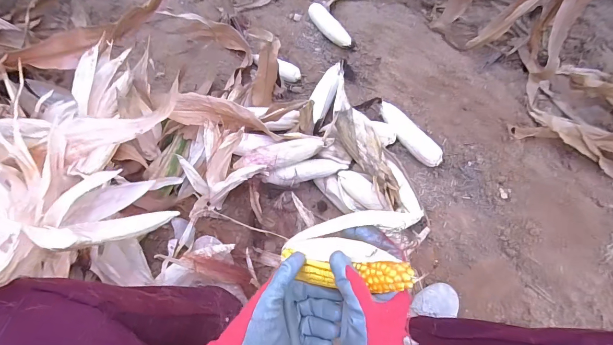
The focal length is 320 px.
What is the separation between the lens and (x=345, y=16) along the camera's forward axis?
3.388ft

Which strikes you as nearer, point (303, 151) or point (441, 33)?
point (303, 151)

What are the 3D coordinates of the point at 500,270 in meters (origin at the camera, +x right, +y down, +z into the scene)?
(0.413, 0.208, 0.687)

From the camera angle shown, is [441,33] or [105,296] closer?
[105,296]

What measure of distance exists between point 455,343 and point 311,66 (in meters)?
0.800

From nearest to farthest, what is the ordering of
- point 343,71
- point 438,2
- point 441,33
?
point 343,71 → point 441,33 → point 438,2

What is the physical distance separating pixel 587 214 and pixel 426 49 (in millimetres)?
564

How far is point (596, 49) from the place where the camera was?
1016mm

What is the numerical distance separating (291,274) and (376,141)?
45.8cm

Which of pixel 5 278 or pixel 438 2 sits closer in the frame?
pixel 5 278

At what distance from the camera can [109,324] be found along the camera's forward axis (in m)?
0.374

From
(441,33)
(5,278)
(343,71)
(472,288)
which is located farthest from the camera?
(441,33)

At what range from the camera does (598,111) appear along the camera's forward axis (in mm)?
898

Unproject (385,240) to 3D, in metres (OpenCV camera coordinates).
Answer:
(0.082, 0.071, 0.336)

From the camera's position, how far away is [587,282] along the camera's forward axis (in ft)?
2.117

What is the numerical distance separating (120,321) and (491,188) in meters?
0.760

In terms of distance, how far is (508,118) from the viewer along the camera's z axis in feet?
2.658

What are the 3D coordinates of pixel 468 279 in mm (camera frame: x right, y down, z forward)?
(356, 234, 708)

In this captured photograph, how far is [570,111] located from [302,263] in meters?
0.963

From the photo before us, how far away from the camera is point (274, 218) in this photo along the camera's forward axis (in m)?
0.751

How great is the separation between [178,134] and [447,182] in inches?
27.68

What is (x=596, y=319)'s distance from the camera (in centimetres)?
62.6

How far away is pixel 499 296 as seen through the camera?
2.213 feet
